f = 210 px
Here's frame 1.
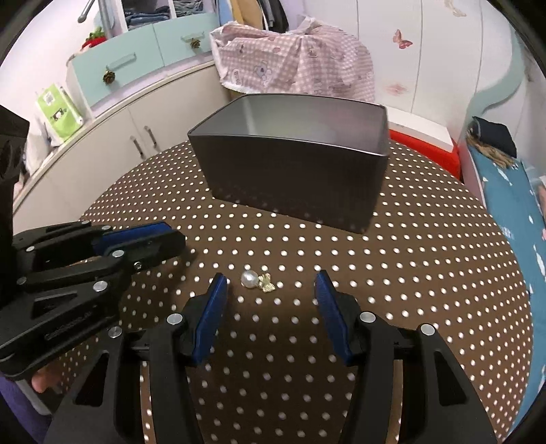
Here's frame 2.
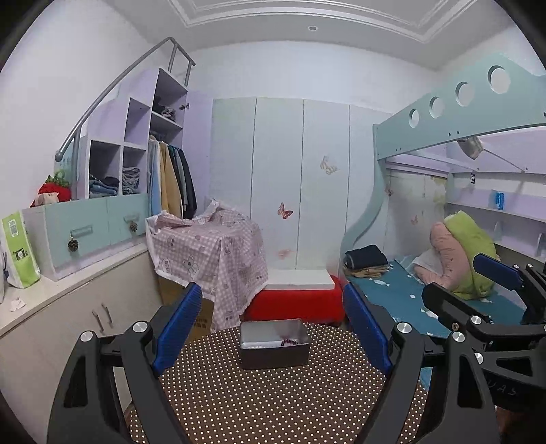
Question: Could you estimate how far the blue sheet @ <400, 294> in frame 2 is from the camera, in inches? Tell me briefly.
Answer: Roughly 47.2 in from the viewpoint.

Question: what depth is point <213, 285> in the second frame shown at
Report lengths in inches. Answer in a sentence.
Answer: I'd say 39.6 in.

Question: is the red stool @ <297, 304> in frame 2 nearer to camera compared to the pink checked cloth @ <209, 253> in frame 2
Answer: no

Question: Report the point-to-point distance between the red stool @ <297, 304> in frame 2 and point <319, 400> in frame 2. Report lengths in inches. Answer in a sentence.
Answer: They're about 48.3 in apart.

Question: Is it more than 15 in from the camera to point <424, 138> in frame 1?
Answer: yes

